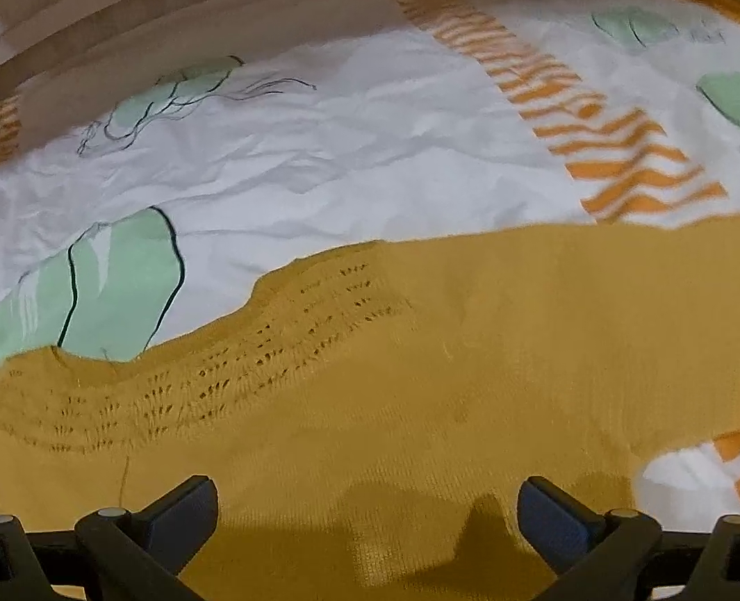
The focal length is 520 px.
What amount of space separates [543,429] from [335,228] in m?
0.18

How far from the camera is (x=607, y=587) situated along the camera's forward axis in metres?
0.06

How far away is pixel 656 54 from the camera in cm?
45.2

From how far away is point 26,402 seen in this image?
26.6 centimetres

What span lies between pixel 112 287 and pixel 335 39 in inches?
20.21

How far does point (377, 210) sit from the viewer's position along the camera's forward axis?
315 millimetres

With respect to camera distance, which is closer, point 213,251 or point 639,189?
point 639,189

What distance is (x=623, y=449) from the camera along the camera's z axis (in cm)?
16.6

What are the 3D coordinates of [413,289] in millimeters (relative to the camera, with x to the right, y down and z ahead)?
(21, -6, 250)

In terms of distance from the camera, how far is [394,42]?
590 millimetres

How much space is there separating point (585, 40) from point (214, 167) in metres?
0.42

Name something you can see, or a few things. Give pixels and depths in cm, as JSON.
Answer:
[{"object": "mustard-yellow knitted sweater", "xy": [434, 353], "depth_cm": 21.5}]

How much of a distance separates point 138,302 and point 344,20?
620 mm

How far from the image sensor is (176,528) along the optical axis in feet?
0.32

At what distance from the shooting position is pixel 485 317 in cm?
22.4

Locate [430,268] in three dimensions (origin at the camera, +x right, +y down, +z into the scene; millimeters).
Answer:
(30, -16, 258)

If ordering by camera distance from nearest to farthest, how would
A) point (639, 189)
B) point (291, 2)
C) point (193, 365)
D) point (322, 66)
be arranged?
point (193, 365)
point (639, 189)
point (322, 66)
point (291, 2)

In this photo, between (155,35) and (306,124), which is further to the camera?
(155,35)
